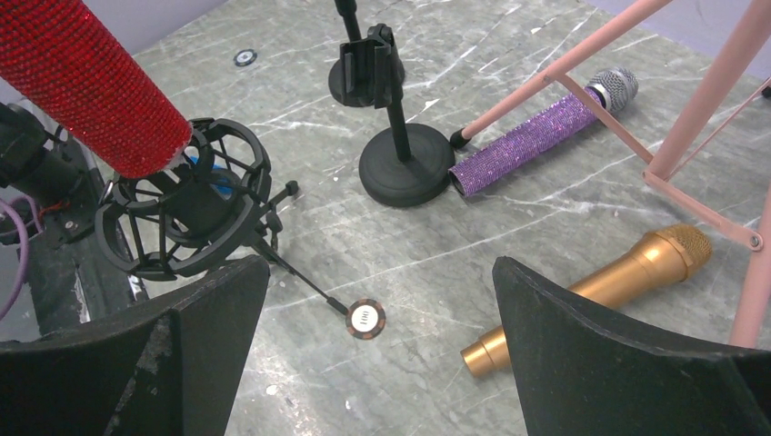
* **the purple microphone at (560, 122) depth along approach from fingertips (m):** 0.273
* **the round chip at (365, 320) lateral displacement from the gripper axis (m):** 0.022 left
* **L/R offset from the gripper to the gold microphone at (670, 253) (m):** 0.240 right
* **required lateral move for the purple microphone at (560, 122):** right
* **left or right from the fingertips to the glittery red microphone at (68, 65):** left
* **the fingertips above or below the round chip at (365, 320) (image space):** above
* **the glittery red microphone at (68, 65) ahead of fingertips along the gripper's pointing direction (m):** 0.045
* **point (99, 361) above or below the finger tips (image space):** below
